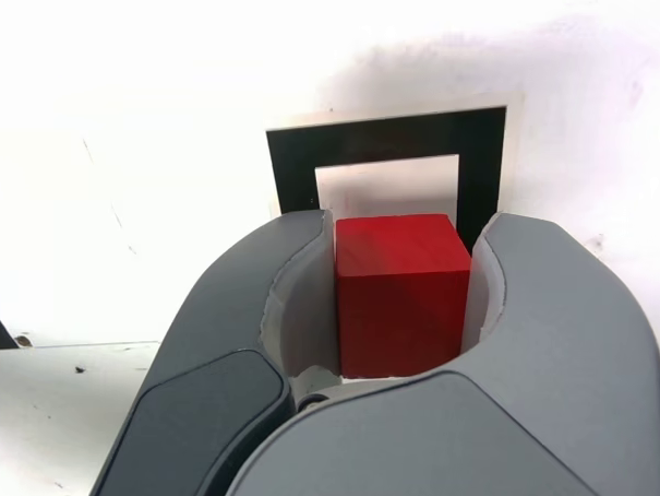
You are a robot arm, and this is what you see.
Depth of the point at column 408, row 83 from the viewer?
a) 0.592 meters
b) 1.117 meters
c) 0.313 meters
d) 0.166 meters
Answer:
d
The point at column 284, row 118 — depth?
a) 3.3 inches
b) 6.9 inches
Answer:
b
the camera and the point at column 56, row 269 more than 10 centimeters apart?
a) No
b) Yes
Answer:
b
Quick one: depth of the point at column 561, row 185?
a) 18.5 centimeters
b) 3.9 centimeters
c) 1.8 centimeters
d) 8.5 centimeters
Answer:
a
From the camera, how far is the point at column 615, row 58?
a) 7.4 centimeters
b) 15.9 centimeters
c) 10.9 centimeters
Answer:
b
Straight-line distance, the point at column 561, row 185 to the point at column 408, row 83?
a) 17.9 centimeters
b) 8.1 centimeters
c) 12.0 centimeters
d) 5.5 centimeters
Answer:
b
